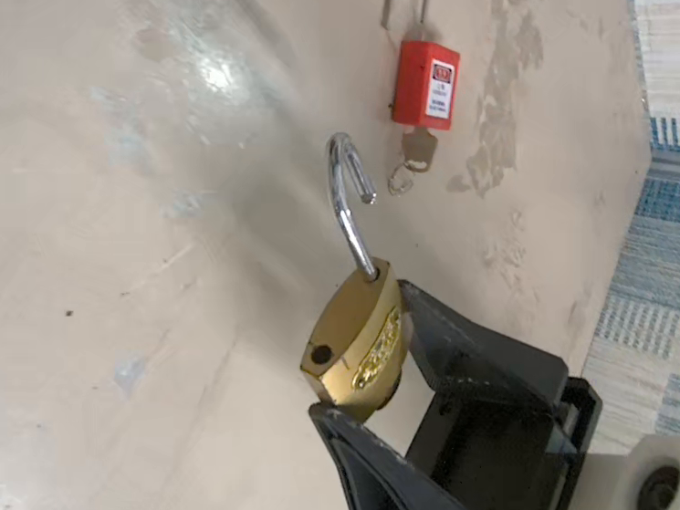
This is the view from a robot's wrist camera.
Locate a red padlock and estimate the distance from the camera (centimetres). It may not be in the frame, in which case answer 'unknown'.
(427, 82), 35.4 centimeters
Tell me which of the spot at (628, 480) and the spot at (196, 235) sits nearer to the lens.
the spot at (628, 480)
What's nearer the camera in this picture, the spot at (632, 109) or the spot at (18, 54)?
the spot at (18, 54)
